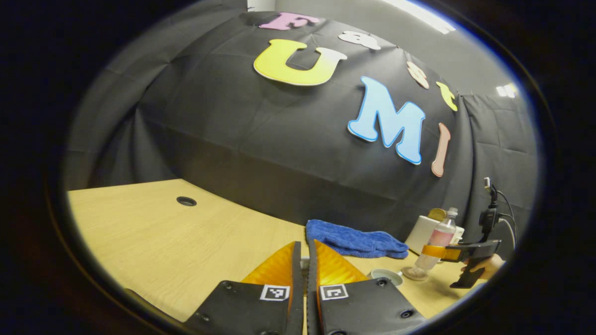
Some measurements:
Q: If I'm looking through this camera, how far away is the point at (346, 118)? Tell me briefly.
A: The point at (346, 118) sits 0.519 m from the camera.
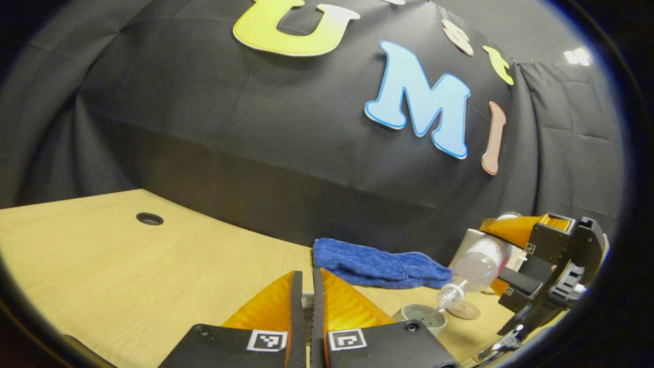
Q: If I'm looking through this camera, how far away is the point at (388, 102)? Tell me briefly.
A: The point at (388, 102) sits 0.529 m from the camera.
